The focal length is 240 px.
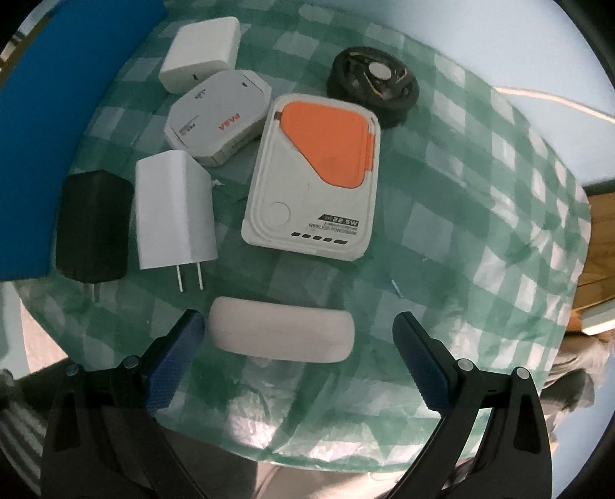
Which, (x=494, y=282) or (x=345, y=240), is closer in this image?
(x=345, y=240)

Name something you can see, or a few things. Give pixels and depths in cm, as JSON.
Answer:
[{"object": "checked counter", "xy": [461, 191], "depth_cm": 14.2}, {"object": "pale oval case", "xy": [280, 332], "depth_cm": 10.7}, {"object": "orange-and-white power bank", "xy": [315, 180], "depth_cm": 11.0}]

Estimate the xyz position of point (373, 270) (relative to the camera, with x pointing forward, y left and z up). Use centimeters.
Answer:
(13.9, -4.5, -1.3)

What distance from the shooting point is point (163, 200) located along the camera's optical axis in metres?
0.087

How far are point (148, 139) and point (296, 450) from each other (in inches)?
10.12

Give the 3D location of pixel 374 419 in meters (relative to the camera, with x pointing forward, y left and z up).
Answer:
(0.137, -0.057, -0.127)

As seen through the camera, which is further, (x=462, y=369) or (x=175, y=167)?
(x=175, y=167)

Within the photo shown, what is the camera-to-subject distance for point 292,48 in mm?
138

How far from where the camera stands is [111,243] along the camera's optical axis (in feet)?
0.369

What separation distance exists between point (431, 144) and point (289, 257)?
0.131m

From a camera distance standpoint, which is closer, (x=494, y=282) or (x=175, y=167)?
(x=175, y=167)

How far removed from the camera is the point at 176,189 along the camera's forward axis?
8.8 centimetres

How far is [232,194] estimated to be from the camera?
13.6 cm

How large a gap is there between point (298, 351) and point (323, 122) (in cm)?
11.6

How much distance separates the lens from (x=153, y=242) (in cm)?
8.6

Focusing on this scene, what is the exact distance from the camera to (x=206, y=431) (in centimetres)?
13.1

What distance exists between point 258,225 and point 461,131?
17.8 centimetres

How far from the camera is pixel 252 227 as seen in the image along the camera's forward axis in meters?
0.109
